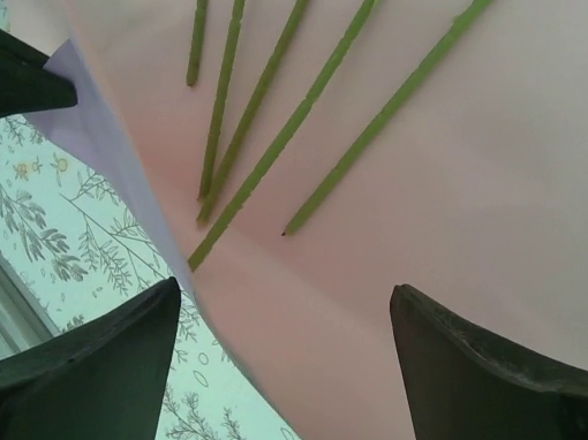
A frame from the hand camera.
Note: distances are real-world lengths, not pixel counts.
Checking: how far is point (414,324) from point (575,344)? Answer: 8.3 centimeters
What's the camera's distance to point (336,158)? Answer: 20.5 centimeters
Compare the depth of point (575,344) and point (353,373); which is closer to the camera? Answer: point (575,344)
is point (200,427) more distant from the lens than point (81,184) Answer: no
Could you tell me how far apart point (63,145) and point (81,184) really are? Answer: 2.6 centimeters
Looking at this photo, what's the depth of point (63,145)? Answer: 27.9 centimeters
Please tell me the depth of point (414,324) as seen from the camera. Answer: 12.2 centimeters
